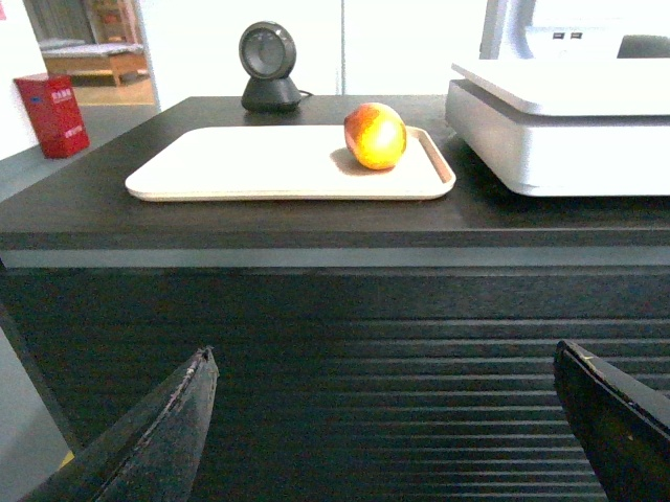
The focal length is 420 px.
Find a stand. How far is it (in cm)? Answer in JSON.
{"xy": [269, 66], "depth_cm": 67.5}
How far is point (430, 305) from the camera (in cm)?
34.9
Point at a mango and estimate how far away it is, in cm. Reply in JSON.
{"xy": [376, 135], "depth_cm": 40.6}
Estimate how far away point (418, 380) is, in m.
0.387
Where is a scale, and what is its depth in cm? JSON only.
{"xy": [564, 152], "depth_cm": 31.6}
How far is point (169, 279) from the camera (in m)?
0.347
